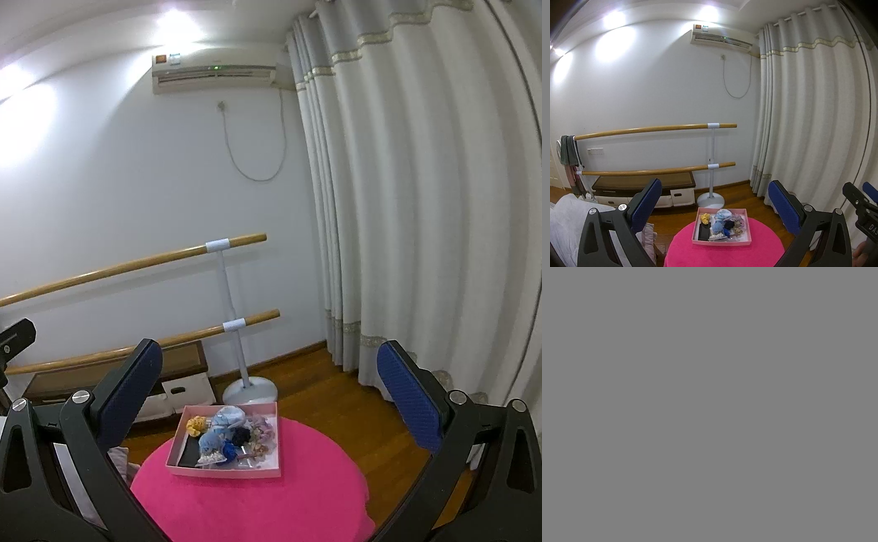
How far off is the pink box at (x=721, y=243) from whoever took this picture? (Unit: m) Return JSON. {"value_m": 0.48}
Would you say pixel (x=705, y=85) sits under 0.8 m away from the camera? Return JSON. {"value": false}
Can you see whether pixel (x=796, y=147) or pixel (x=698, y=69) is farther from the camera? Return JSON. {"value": "pixel (x=698, y=69)"}
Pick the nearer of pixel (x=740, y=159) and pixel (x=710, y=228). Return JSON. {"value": "pixel (x=710, y=228)"}
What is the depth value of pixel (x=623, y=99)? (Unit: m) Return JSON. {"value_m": 1.25}
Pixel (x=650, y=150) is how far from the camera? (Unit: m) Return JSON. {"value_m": 1.57}
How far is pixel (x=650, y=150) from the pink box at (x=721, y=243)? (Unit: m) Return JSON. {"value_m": 1.47}
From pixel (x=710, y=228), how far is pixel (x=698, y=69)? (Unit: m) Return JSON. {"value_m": 1.67}
